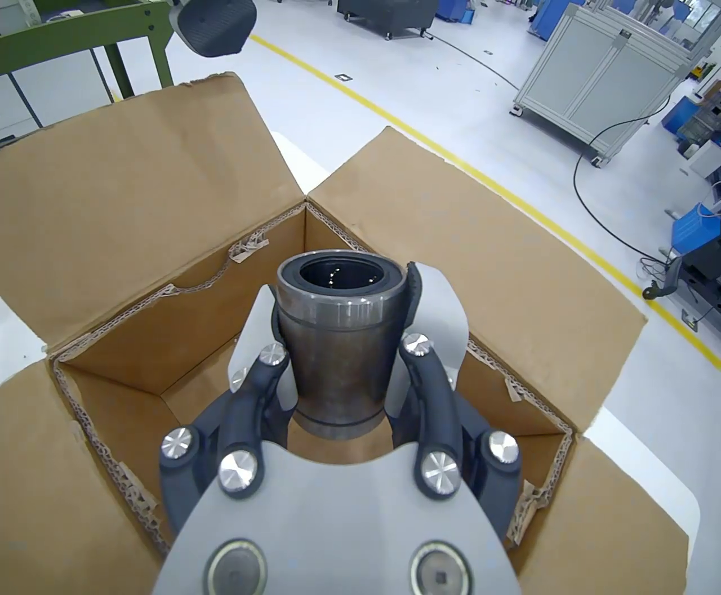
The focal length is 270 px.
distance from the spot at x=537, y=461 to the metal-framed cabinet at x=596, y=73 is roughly 2921 millimeters
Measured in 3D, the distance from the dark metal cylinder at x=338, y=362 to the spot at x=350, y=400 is 19 millimeters.
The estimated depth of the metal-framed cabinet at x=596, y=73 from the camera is 1778 millimeters.
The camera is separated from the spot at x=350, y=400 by 101 millimeters.
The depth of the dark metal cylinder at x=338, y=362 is 93 millimeters.
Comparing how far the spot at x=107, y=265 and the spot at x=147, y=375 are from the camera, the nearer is the spot at x=107, y=265.
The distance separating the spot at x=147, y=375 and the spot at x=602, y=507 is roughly 384 millimeters.
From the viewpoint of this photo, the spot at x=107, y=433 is 161 millimeters away.
